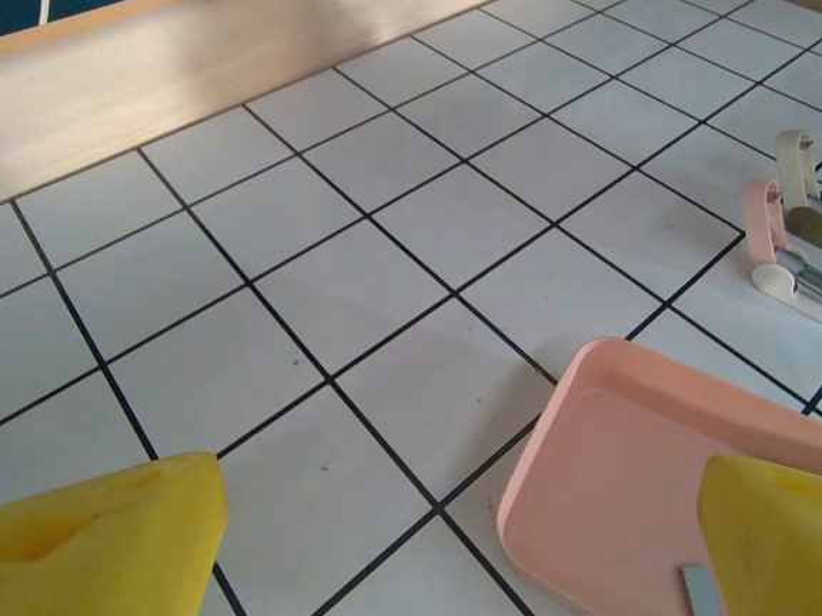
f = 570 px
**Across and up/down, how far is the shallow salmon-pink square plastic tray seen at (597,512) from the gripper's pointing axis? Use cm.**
right 7.1 centimeters / down 16.3 centimeters

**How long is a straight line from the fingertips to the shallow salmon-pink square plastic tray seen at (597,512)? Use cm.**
22.3 centimeters

